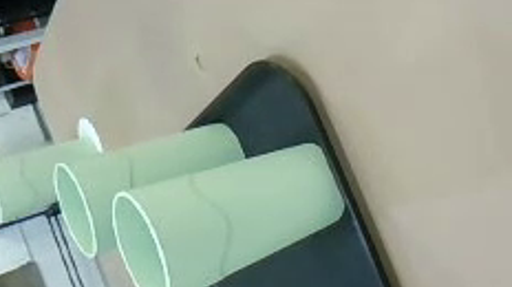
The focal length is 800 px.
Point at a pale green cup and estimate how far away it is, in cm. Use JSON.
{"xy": [190, 230], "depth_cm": 53.1}
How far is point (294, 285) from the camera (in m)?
0.714
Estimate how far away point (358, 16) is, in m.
0.517
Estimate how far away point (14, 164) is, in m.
4.442
